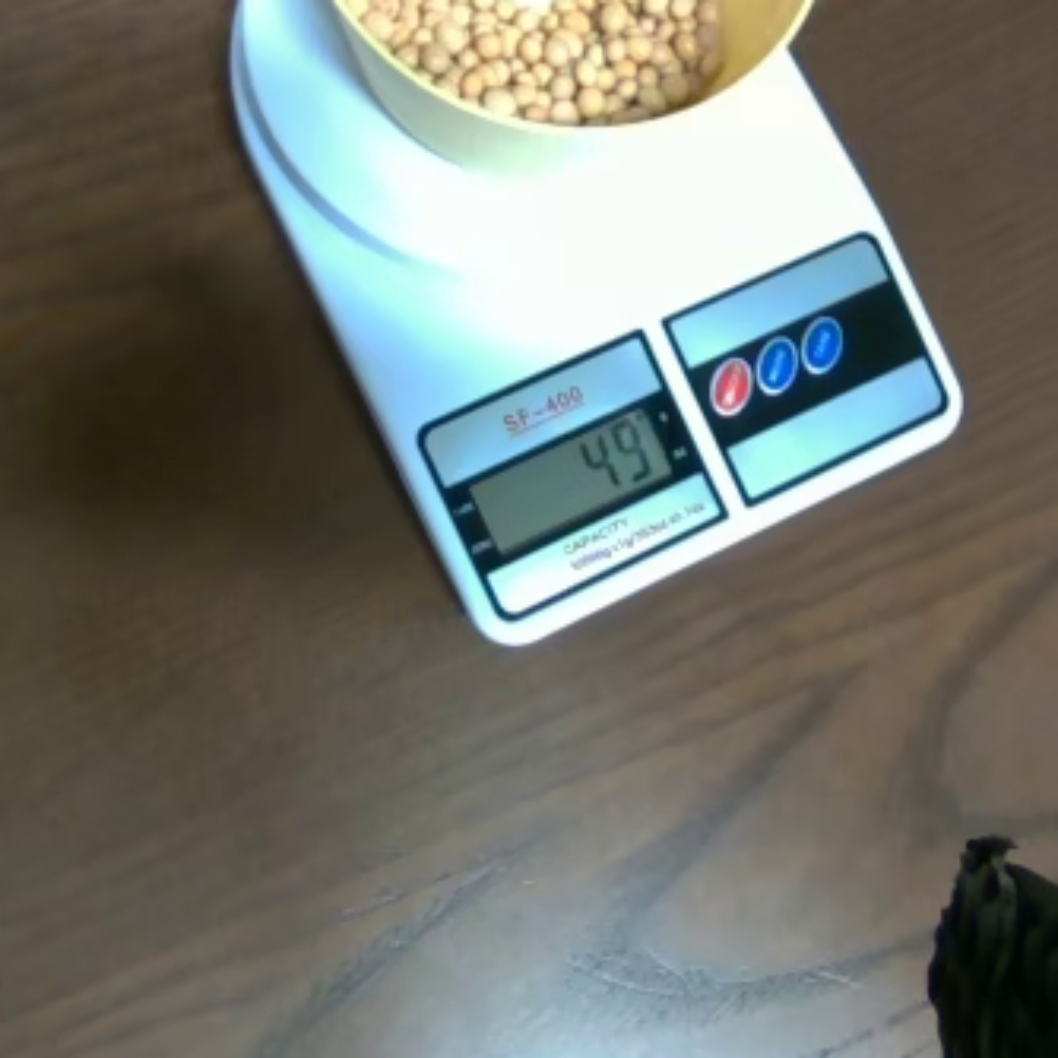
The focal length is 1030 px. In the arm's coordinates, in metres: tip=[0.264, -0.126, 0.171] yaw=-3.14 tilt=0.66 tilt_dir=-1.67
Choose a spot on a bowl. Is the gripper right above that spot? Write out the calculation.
Bowl: at (502, 144)
Where the gripper would land: (410, 821)
Gap right in the picture ≈ 0.014 m
Gap up in the picture ≈ 0.148 m
Picture right, in the arm's axes = (cos(yaw), sin(yaw)) = (cos(-3.14), sin(-3.14)) = (-1.000, -0.002)
Picture up, in the arm's axes = (-sin(yaw), cos(yaw)) = (0.002, -1.000)
Move = gap right × picture right + gap up × picture up = 0.014 × (-1.000, -0.002) + 0.148 × (0.002, -1.000) = (-0.014, -0.148) m
New position = tip + move = (0.264, -0.126) + (-0.014, -0.148) = (0.250, -0.274) m
Length of the move = √((-0.014)² + (-0.148)²) = 0.149 m
Lined up (within 0.02 m)? 0.149 ≥ 0.02, so no
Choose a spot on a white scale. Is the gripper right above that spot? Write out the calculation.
White scale: at (641, 346)
Where the gripper would land: (410, 821)
Gap right in the picture ≈ 0.057 m
Gap up in the picture ≈ 0.124 m
Picture right, in the arm's axes = (cos(yaw), sin(yaw)) = (cos(-3.14), sin(-3.14)) = (-1.000, -0.002)
Picture up, in the arm's axes = (-sin(yaw), cos(yaw)) = (0.002, -1.000)
Move = gap right × picture right + gap up × picture up = 0.057 × (-1.000, -0.002) + 0.124 × (0.002, -1.000) = (-0.057, -0.124) m
New position = tip + move = (0.264, -0.126) + (-0.057, -0.124) = (0.207, -0.250) m
Length of the move = √((-0.057)² + (-0.124)²) = 0.136 m
Lined up (within 0.02 m)? 0.136 ≥ 0.02, so no
